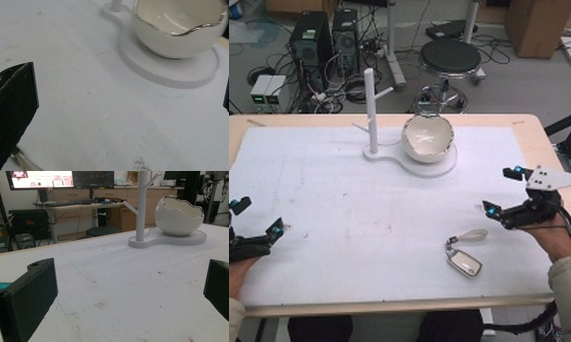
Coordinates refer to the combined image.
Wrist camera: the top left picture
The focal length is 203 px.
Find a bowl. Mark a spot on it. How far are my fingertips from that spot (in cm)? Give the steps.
Where the fingertips would meet: at (124, 73), depth ≈ 11.2 cm
Bowl: at (177, 20), depth ≈ 34.3 cm
Forward = object depth - fingertip depth = 34.3 - 11.2 = 23.1 cm
Right of the fingertips ≈ 10.7 cm
Down from the fingertips ≈ -7.8 cm
Distance = sqrt(forward^2 + right^2 + down^2) = sqrt(23.1^2 + 10.7^2 + (-7.8)^2) = 26.6 cm
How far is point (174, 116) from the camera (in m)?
0.247
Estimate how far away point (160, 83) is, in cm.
28.5
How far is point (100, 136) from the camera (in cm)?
21.6
